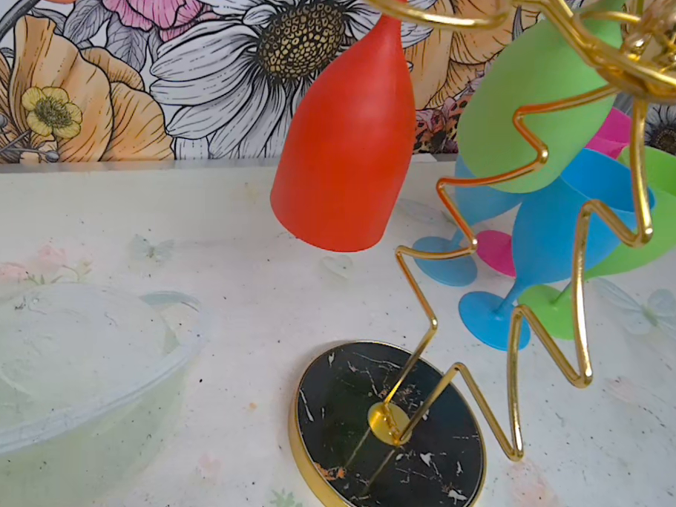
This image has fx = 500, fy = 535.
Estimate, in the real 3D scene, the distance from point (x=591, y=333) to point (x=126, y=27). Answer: 57.0 centimetres
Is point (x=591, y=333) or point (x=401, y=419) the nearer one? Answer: point (x=401, y=419)
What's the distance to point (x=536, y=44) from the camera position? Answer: 34.0 centimetres
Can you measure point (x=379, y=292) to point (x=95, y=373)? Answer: 28.8 centimetres
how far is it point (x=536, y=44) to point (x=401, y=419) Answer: 25.6 centimetres
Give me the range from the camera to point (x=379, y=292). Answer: 53.0 centimetres
